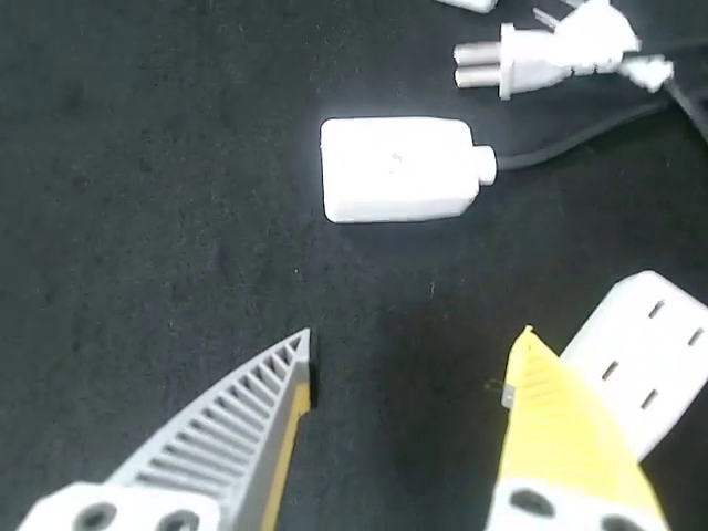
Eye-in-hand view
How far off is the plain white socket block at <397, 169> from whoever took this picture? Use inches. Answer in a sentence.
The camera sees the plain white socket block at <397, 169> at a depth of 6.2 in.
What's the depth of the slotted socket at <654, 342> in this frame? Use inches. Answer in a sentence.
Measured from the camera, the slotted socket at <654, 342> is 5.4 in away.
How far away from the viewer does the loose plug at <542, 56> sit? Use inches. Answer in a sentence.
In this image, the depth of the loose plug at <542, 56> is roughly 6.7 in.
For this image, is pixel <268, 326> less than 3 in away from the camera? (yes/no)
no
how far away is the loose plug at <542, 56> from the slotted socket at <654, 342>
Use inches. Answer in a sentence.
Between the slotted socket at <654, 342> and the loose plug at <542, 56>, the distance is 3.9 in.
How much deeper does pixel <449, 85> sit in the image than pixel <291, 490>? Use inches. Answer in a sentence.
With pixel <291, 490> set to zero depth, pixel <449, 85> sits at 1.2 in.
